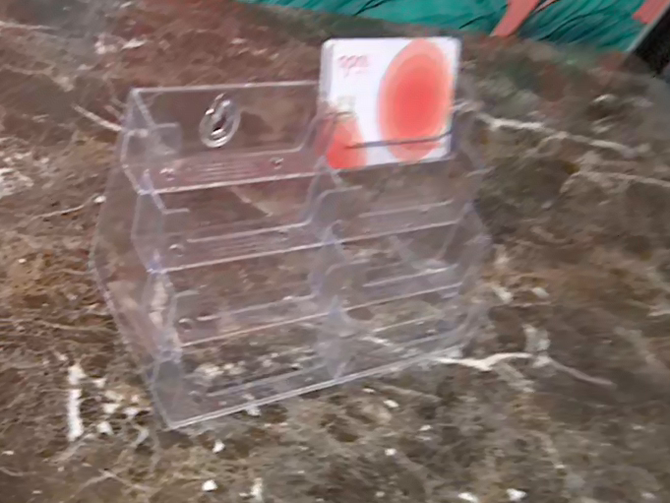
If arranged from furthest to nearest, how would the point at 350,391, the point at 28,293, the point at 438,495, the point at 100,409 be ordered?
1. the point at 350,391
2. the point at 438,495
3. the point at 28,293
4. the point at 100,409

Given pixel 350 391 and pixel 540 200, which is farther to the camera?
pixel 540 200

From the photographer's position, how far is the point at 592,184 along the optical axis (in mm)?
635

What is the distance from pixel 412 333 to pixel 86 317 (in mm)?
188

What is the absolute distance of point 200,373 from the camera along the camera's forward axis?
0.322m

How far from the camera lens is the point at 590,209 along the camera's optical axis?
23.82 inches

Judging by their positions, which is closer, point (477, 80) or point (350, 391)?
point (350, 391)

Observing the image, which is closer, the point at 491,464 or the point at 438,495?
the point at 438,495

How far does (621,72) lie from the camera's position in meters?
0.835

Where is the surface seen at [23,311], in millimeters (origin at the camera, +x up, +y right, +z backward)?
(-25, -148, -295)

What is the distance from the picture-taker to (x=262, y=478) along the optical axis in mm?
297

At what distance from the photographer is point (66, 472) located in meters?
0.251

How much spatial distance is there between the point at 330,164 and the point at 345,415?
0.385 ft

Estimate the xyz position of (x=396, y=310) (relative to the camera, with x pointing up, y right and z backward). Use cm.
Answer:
(-3.3, 3.1, -41.6)

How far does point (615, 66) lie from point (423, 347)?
0.537 meters

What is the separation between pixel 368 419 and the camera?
0.352m

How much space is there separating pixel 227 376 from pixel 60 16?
1.033 ft

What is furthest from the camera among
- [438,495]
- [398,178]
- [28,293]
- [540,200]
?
[540,200]

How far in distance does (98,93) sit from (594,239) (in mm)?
372

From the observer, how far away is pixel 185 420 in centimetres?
29.8

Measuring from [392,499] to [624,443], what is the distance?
16.2cm

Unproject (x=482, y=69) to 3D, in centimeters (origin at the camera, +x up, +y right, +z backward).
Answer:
(15.0, 12.0, -71.1)

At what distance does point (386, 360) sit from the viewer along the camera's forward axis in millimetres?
385
